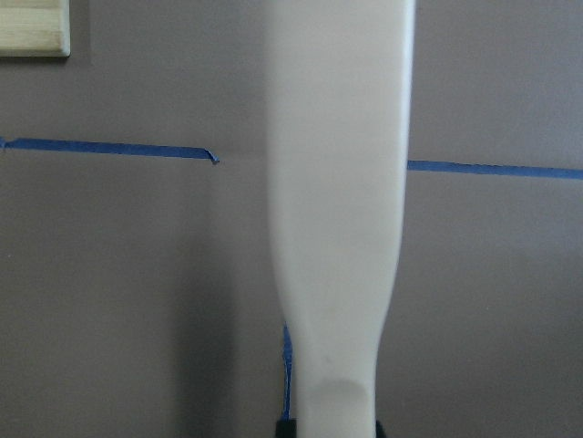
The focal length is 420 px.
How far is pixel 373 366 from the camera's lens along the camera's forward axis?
0.129 metres

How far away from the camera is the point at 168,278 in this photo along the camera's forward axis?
1.321 feet

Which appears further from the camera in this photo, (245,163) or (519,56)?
(519,56)

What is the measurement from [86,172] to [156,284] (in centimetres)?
12.3

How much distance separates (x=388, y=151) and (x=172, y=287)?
0.326m

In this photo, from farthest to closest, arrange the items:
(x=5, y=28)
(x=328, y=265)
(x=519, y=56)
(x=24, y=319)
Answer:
(x=519, y=56) → (x=24, y=319) → (x=5, y=28) → (x=328, y=265)

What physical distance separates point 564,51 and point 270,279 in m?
0.387

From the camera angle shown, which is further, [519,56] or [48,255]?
[519,56]

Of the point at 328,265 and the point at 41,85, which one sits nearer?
the point at 328,265

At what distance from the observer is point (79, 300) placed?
39.4 cm

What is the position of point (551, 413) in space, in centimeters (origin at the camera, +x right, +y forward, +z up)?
(28.0, 45.2, -21.2)

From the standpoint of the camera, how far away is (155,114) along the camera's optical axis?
0.395 meters

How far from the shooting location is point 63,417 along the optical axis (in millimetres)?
396

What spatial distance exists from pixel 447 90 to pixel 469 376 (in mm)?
296

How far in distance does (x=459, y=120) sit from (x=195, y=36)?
0.273 meters

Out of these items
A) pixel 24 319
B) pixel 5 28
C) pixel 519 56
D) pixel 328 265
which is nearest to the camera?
pixel 328 265

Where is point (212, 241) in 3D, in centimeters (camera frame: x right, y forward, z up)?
(-7.7, 40.6, -2.3)

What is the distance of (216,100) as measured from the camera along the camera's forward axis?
0.401 meters

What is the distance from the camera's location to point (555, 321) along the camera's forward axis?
44.9 centimetres

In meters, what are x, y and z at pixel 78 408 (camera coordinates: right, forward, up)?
(-0.202, 0.397, -0.180)

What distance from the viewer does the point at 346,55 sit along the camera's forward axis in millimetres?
119

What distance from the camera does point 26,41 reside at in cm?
36.6

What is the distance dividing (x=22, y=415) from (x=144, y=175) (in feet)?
0.825
